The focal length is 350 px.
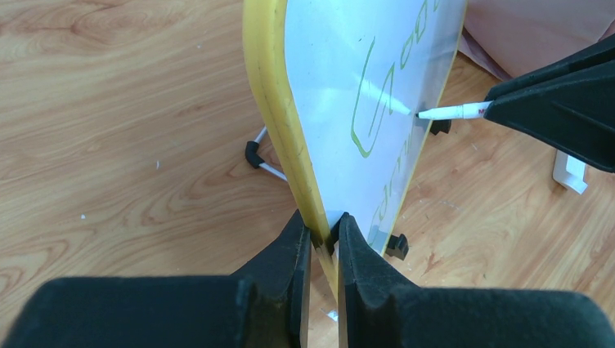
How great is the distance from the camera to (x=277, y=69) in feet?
0.229

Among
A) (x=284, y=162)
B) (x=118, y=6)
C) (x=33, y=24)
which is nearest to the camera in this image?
(x=284, y=162)

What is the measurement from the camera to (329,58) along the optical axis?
0.090 metres

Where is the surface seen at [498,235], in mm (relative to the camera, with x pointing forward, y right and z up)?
(379, 213, -69)

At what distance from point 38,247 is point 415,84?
272 millimetres

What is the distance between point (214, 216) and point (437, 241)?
21.9 centimetres

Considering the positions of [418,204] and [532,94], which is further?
[418,204]

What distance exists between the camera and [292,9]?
6.9 centimetres

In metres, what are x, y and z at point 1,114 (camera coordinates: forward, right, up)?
(0.268, -0.224, 0.043)

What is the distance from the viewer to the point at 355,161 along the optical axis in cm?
13.5

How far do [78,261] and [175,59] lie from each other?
18.6cm

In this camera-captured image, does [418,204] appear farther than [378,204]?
Yes

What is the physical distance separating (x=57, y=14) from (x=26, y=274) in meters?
0.214

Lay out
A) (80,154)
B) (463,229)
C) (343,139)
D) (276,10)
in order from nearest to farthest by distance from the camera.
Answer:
(276,10) → (343,139) → (80,154) → (463,229)

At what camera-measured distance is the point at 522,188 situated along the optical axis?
1.362 feet

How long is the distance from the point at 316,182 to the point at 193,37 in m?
0.293

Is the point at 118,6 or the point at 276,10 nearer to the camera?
the point at 276,10

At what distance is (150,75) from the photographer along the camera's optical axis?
1.031 ft

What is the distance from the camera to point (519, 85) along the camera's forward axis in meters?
0.211

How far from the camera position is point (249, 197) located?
0.305m

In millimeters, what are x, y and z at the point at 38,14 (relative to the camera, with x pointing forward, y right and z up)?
(302, -222, 132)

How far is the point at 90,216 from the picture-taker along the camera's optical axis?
0.264 m

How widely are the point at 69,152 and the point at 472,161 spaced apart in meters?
0.395
